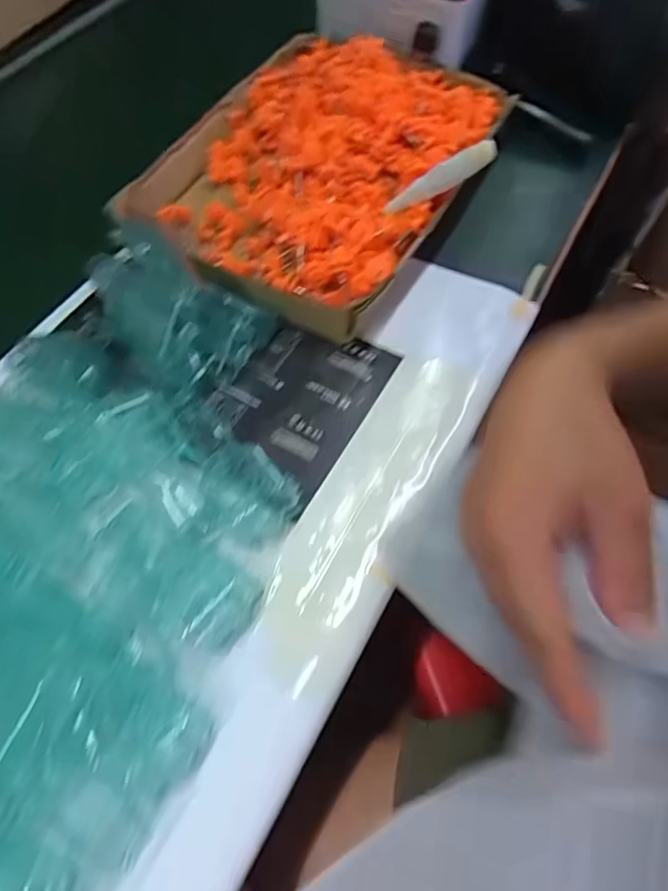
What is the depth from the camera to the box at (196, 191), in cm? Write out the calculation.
Edge pixels: (115, 222), (312, 38)
Real size across the line of sight ~ 27.4 cm
Size in the image = sqrt((312 - 115)**2 + (222 - 38)**2) = 270 px
Focal length ~ 530 px
Depth = focal length * real size / size in the image = 530 * 27.4 / 270 = 53.8 cm
